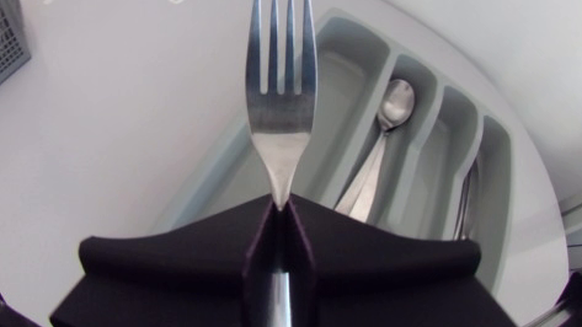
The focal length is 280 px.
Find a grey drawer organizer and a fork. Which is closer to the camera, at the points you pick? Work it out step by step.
Grey drawer organizer: pixel (452, 134), depth ≈ 29.9 cm
Fork: pixel (279, 108), depth ≈ 9.7 cm
Compare the depths: 9.7 < 29.9
Answer: fork
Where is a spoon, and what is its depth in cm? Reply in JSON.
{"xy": [398, 103], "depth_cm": 28.9}
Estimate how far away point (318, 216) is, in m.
0.07
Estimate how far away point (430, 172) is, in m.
0.28
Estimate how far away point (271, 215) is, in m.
0.08
